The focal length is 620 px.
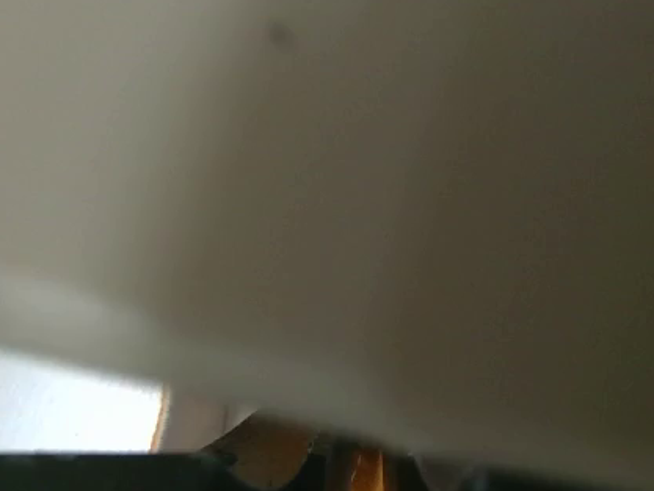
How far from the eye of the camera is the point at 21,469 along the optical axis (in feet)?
0.12

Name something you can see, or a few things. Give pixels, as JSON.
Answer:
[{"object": "beige board", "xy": [383, 113]}]

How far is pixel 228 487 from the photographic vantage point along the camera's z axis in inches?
1.50

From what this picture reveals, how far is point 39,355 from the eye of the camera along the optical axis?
0.908 ft

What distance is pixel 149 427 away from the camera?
0.26 m

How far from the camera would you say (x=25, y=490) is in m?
0.03

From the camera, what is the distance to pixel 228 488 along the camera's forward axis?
1.50 inches
